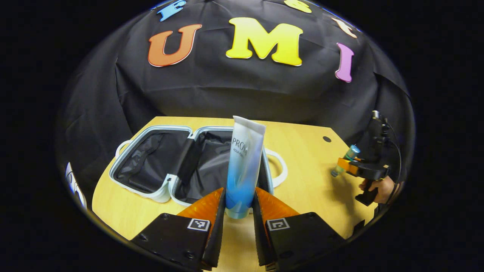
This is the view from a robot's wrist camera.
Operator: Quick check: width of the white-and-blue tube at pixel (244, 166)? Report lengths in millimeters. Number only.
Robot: 31
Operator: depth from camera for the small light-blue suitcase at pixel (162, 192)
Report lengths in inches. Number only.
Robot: 8.0
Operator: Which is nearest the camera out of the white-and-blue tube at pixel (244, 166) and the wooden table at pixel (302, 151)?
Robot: white-and-blue tube
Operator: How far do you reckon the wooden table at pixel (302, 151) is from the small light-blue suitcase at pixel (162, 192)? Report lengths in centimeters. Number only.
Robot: 49.1
